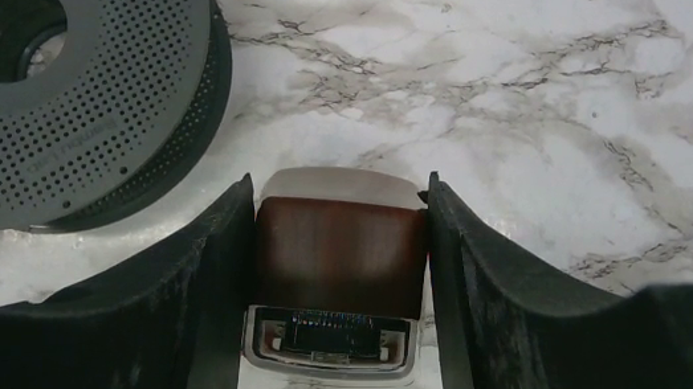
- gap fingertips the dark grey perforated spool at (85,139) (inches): 6.5
